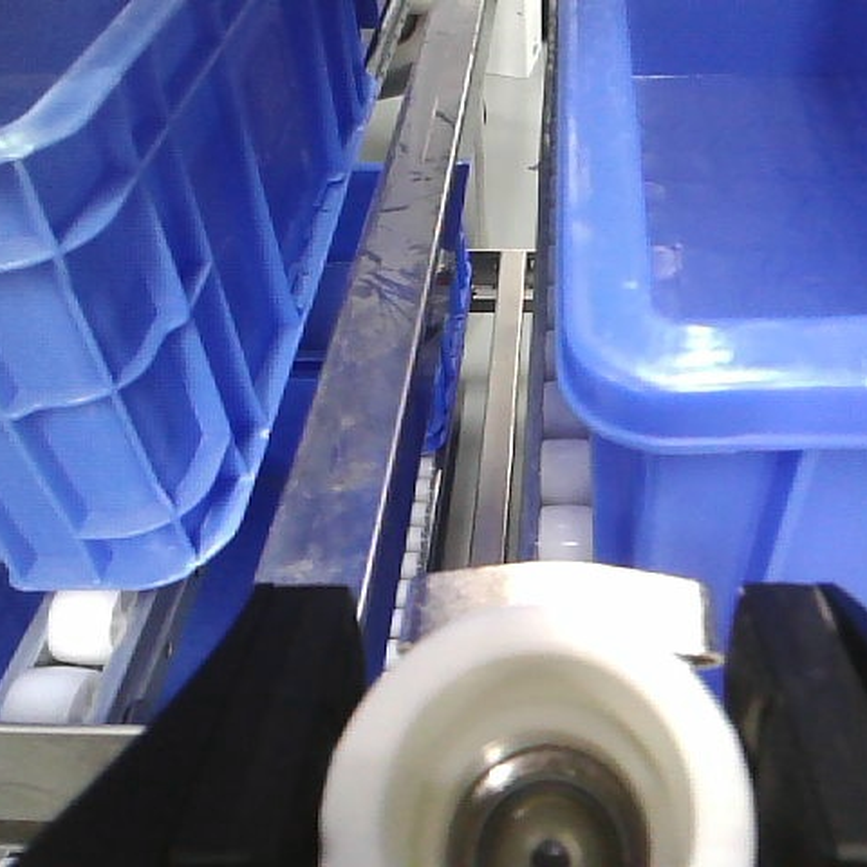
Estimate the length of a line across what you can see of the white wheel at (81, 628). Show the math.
Actual size ≈ 2.9 cm
Edges: (47, 628), (123, 628)
Size in the image = 123 - 47 = 76 px
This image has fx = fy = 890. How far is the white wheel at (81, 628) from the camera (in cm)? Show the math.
Depth = focal length × actual size / size in the image = 890 × 2.9 / 76 = 34.0 cm
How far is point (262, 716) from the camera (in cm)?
8.6
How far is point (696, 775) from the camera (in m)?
0.09
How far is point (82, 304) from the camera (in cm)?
24.0
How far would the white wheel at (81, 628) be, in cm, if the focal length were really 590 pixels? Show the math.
Depth = focal length × actual size / size in the image = 590 × 2.9 / 76 = 22.5 cm
